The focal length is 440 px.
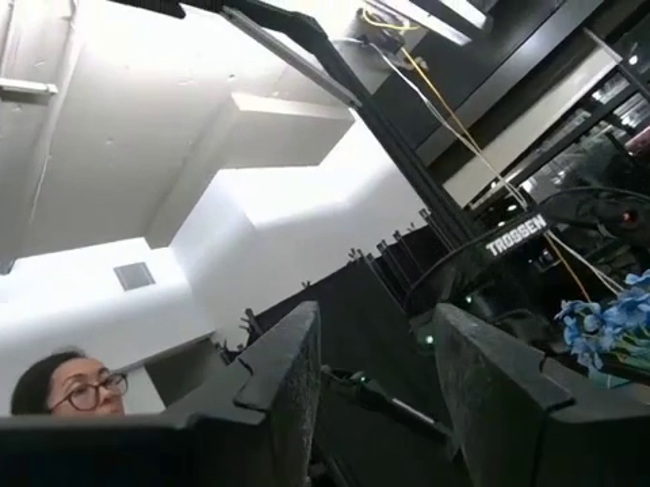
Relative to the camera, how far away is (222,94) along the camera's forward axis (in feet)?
9.950

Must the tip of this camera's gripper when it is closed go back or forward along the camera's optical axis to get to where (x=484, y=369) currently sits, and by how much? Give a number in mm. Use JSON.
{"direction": "back", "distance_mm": 34}

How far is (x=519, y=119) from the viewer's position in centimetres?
339.5

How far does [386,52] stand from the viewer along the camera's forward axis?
340.5 cm

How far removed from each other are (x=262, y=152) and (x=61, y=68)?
1615 mm

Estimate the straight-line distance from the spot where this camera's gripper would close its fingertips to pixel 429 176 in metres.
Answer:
0.744

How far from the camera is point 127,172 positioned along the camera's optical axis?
3188 mm

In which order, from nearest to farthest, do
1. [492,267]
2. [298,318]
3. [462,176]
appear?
1. [298,318]
2. [492,267]
3. [462,176]

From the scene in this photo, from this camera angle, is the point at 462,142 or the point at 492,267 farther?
the point at 462,142

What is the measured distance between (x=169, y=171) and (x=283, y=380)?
3.610 m

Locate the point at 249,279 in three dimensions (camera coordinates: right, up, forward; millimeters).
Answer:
(-596, -287, 3536)

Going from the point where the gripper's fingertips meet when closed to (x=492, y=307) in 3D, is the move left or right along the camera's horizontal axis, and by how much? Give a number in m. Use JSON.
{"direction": "right", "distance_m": 0.258}

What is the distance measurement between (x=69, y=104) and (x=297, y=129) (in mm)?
1670

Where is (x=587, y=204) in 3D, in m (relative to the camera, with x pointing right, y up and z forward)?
(0.415, 0.061, 0.673)

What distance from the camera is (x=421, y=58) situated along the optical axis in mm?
3630

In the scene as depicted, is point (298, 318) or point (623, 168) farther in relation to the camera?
point (623, 168)

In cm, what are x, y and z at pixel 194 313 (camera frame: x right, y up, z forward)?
(-112.8, -60.5, 384.2)

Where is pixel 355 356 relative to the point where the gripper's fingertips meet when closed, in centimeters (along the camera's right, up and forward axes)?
(16.3, -62.9, 239.6)

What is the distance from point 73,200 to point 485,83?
10.419 ft

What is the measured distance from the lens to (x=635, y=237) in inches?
25.68

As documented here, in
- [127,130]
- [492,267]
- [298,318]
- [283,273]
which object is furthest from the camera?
[283,273]

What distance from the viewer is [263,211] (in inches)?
138.69

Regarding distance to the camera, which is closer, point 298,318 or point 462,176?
point 298,318

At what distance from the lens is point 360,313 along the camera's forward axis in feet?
8.759

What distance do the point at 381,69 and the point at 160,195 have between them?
2132 mm

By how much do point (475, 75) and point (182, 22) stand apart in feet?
7.259

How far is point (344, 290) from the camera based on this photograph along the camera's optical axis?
8.904 ft
